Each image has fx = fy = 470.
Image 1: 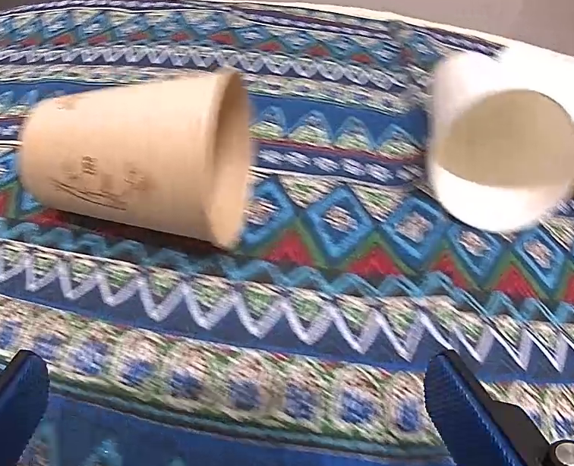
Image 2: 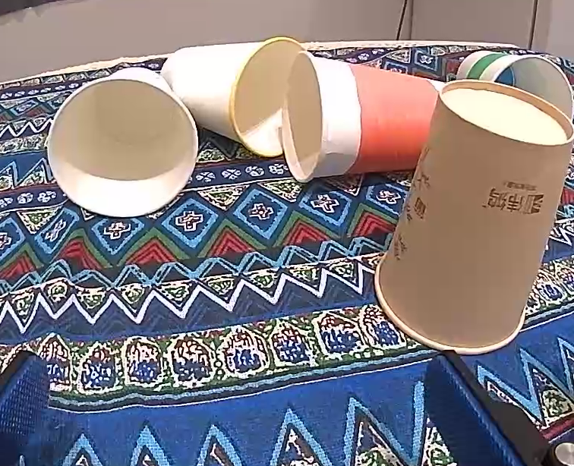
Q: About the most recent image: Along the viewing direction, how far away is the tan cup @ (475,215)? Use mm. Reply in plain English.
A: Depth: 143 mm.
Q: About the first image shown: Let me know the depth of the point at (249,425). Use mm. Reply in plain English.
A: 140 mm, roughly.
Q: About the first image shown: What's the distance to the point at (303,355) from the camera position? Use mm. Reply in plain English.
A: Roughly 160 mm from the viewpoint.
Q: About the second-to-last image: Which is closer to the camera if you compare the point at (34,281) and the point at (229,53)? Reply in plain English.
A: The point at (34,281) is closer.
